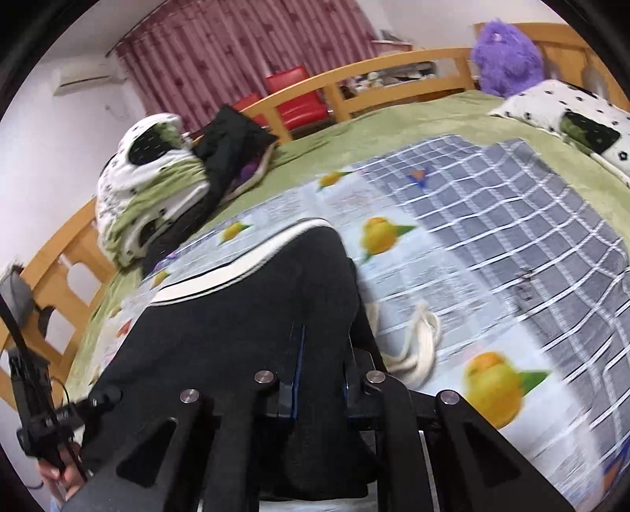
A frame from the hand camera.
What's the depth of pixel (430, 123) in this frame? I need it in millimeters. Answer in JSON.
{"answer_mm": 602}
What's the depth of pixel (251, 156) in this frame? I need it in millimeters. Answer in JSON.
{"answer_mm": 740}
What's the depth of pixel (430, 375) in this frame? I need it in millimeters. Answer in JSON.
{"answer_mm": 166}
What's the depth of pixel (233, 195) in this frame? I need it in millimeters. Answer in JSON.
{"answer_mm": 727}
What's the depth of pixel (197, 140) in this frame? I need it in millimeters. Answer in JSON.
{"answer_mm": 865}
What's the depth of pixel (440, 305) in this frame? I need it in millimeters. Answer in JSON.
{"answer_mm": 208}
